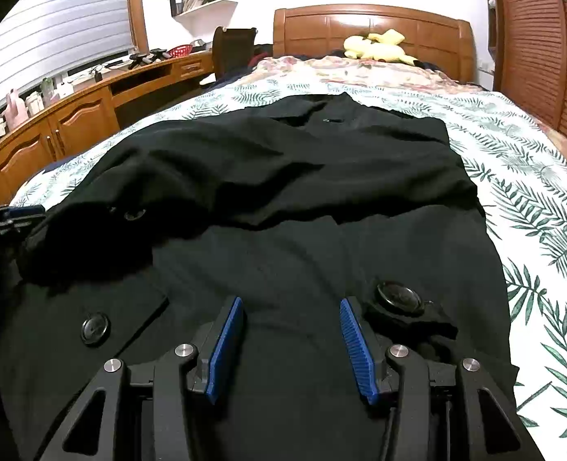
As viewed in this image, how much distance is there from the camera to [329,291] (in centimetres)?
13.4

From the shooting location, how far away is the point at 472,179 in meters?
0.260

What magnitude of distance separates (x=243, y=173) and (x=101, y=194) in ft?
0.342

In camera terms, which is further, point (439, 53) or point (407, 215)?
point (439, 53)

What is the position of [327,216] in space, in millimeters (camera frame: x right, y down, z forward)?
(32, -10, 186)

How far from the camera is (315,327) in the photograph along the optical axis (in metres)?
0.118

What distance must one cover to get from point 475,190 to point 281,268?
19.4 cm

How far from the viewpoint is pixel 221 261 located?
0.510 feet

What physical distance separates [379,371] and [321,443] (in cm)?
3.9

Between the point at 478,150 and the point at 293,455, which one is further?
the point at 478,150

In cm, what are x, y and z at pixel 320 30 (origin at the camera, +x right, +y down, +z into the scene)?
(23.5, -138.3, 137.4)

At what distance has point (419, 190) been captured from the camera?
19.4cm

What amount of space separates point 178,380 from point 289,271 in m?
0.095

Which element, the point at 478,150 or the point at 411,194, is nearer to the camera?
the point at 411,194

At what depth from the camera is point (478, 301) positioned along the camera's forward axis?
11.7 cm

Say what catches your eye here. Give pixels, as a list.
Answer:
- window blind [60,28]
- wooden desk [80,119]

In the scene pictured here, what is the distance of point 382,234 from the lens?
0.169 m

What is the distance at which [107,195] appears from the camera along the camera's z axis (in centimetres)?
13.8
